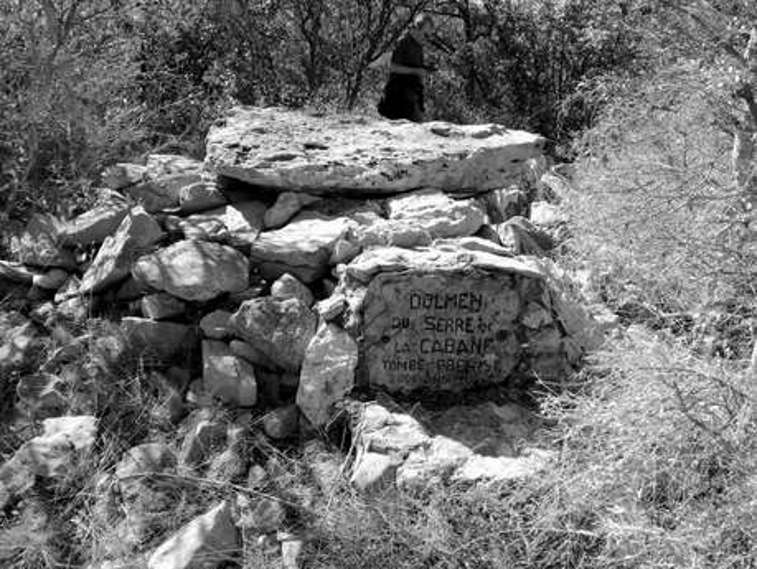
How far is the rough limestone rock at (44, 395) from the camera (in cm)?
361.5
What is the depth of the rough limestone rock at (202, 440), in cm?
339.5
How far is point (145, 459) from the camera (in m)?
3.30
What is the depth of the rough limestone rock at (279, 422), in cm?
348.2
